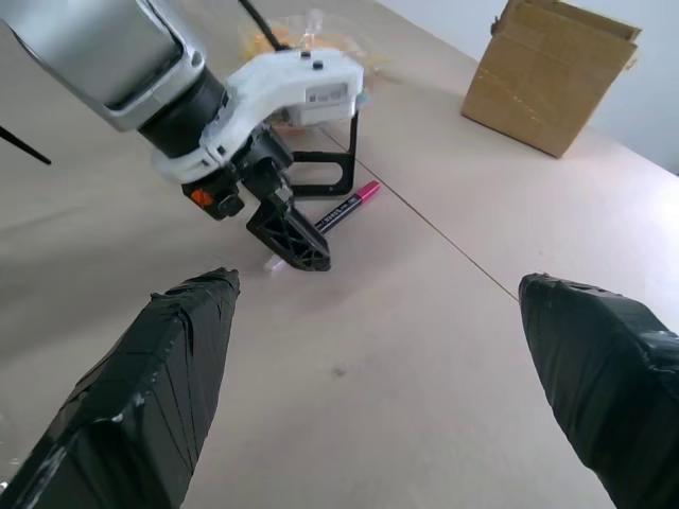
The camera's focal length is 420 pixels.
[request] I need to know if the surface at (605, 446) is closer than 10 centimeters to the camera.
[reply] Yep.
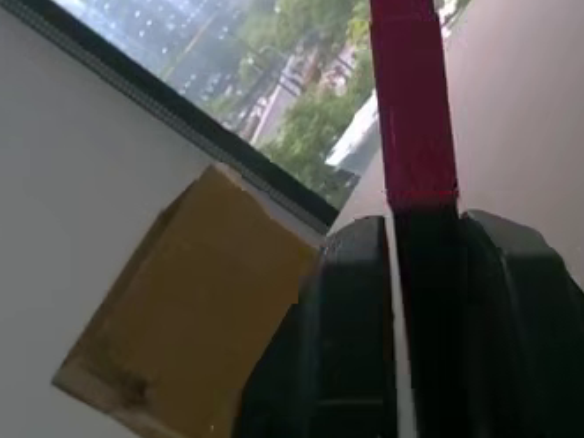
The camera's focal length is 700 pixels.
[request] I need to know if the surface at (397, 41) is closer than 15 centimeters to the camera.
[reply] Yep.
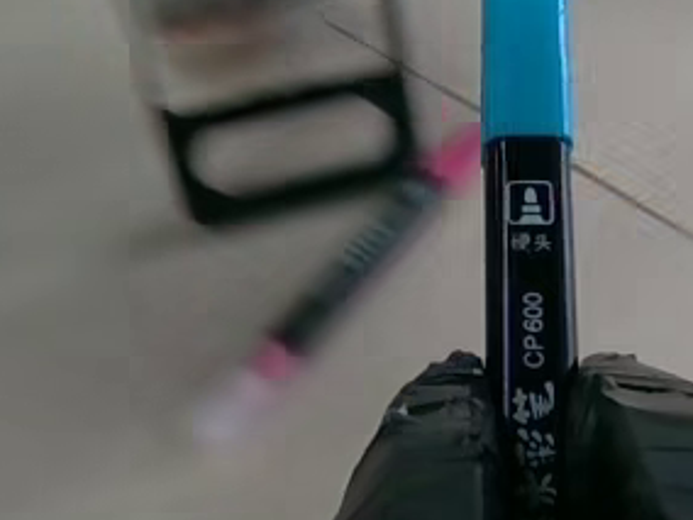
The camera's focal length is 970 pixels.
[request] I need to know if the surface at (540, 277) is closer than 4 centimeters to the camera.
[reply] Nope.
